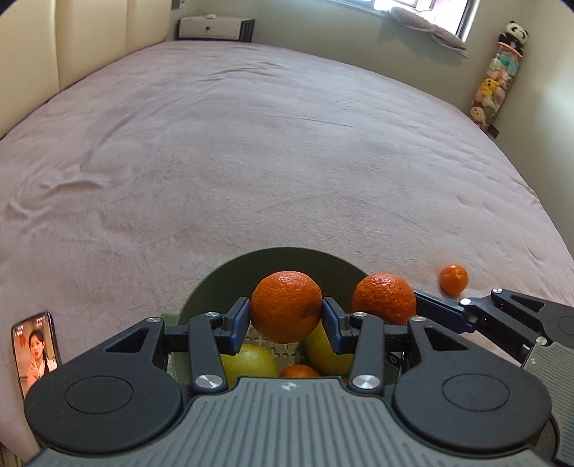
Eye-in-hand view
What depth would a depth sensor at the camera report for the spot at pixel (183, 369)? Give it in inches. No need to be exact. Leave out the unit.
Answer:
7
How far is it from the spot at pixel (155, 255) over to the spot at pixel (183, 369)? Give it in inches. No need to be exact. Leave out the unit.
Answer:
7
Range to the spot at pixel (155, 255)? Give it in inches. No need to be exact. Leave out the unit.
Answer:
12
